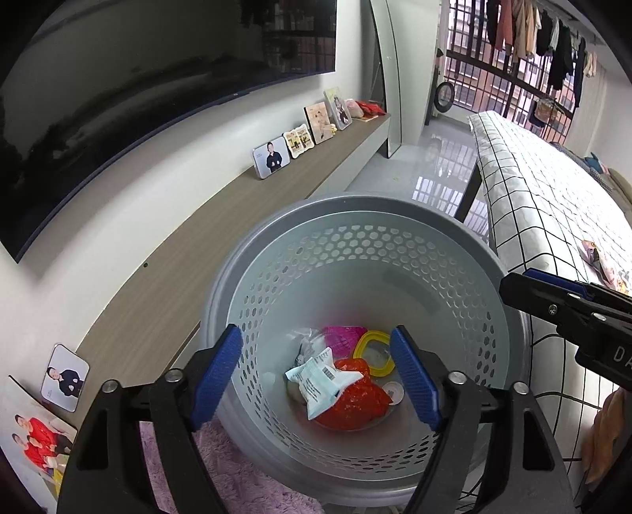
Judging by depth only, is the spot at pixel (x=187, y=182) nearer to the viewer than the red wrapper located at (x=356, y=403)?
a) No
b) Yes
a
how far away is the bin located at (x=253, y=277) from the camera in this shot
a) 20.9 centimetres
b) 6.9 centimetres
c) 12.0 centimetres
a
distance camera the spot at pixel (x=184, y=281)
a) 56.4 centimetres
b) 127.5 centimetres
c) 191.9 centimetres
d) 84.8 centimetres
a
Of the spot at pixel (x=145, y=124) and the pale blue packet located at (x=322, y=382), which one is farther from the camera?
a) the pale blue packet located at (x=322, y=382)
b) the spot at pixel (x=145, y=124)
b
